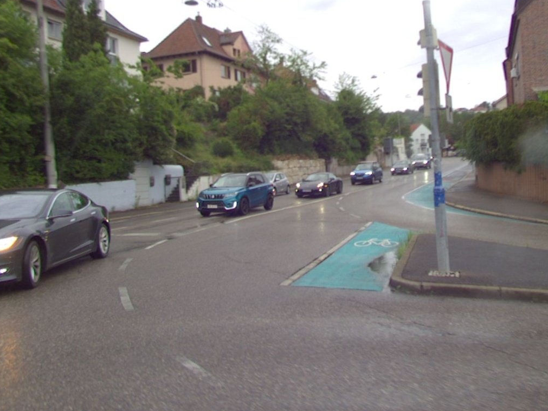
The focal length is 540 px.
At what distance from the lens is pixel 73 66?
29820 mm

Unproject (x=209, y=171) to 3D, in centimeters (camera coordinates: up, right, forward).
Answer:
(227, -427, 3657)

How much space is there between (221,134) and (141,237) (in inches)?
1049

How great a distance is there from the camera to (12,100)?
66.7ft

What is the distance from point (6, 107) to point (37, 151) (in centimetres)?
228

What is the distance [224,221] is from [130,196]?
29.9 ft

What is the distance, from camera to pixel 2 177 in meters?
20.7

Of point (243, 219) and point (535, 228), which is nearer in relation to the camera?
point (535, 228)

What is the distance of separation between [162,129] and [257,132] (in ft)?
39.5

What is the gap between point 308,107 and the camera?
5129 centimetres

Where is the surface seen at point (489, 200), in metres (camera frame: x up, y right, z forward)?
(0.26, 11.17, 27.47)

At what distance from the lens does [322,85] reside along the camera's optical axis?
2100 inches

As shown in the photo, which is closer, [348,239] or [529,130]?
[348,239]

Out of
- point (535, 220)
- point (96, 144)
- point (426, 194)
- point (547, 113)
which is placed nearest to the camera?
point (535, 220)

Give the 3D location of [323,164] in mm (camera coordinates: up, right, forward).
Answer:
(4386, 5493, 59200)

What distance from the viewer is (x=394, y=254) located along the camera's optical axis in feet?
39.6

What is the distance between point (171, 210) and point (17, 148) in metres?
12.3

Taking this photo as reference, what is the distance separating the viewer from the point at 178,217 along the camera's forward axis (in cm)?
2794

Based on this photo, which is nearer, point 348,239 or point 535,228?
point 348,239

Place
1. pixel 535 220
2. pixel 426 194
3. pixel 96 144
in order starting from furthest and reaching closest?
pixel 426 194
pixel 96 144
pixel 535 220

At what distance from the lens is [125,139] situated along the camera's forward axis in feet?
85.5

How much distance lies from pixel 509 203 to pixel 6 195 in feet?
70.2

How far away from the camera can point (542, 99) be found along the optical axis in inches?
936
